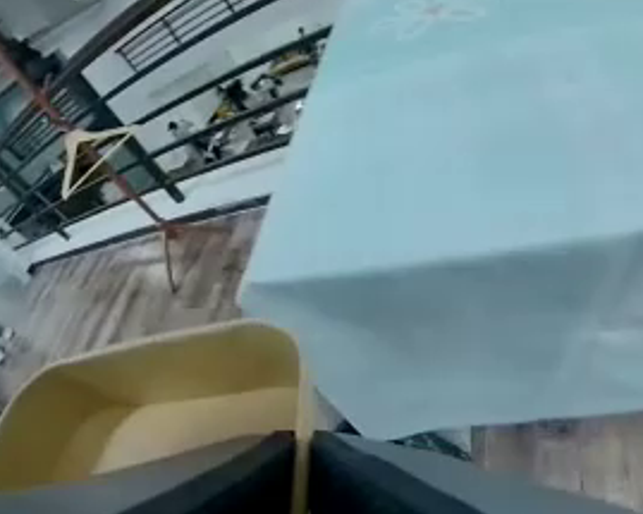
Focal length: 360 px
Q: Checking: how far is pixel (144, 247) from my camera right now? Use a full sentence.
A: Pixel (144, 247) has a depth from the camera of 1908 millimetres.
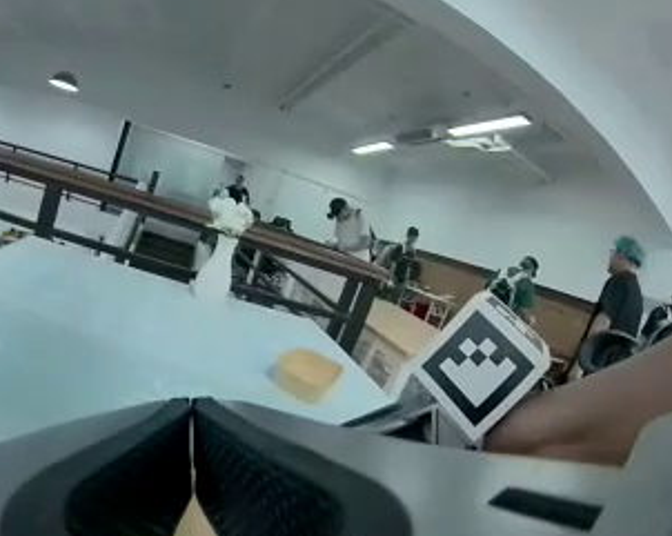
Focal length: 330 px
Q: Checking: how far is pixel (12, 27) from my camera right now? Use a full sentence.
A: Pixel (12, 27) has a depth from the camera of 3111 millimetres.
